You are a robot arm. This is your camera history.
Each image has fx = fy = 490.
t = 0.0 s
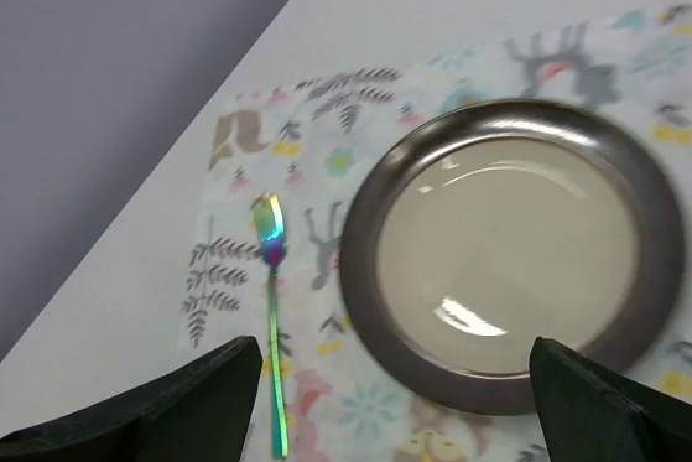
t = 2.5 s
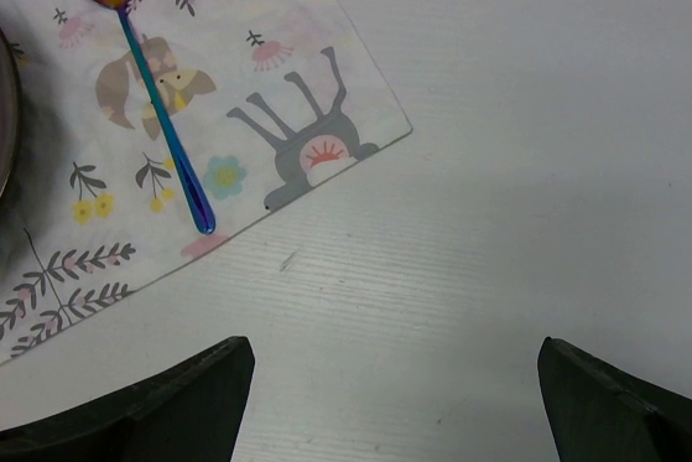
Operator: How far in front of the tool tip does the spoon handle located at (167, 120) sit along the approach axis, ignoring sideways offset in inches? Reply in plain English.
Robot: The spoon handle located at (167, 120): 6.8 in.
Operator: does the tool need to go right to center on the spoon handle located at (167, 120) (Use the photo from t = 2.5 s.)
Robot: no
